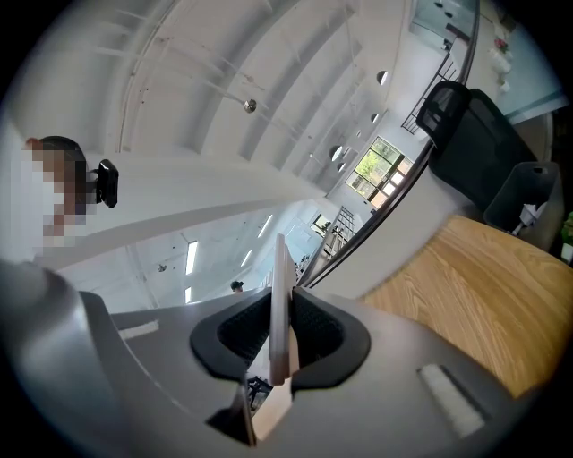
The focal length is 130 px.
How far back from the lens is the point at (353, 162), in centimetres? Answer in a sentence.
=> In camera coordinates, the point at (353, 162) has a depth of 568.8 cm.
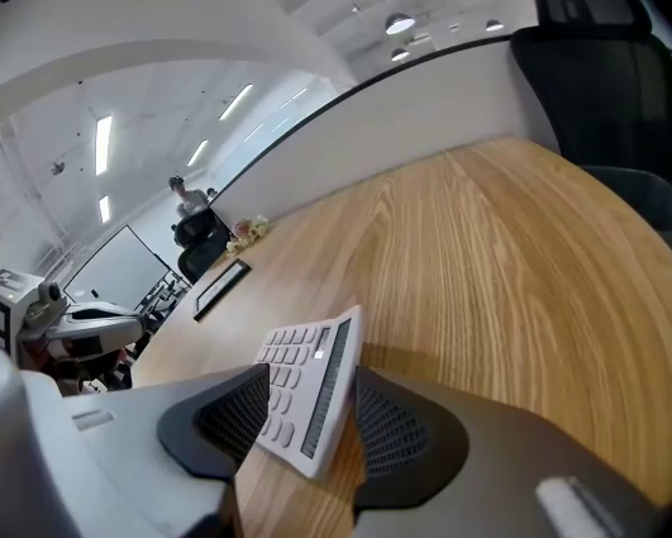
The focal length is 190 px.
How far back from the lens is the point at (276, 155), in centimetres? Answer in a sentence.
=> In camera coordinates, the point at (276, 155) has a depth of 60.7 cm.
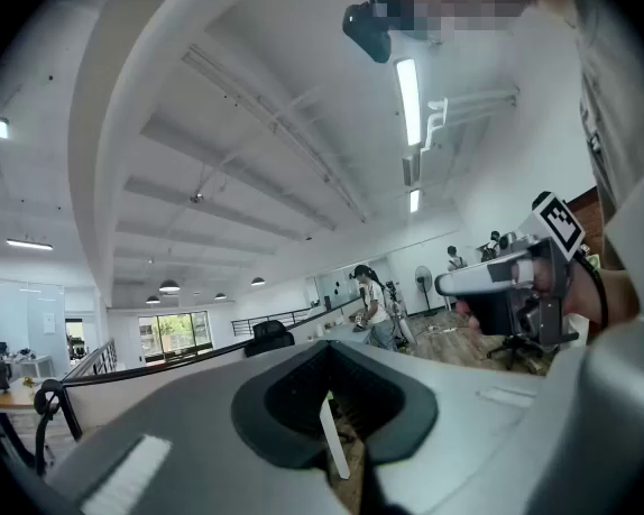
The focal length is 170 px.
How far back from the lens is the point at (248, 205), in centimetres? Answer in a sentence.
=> In camera coordinates, the point at (248, 205) has a depth of 393.6 cm.
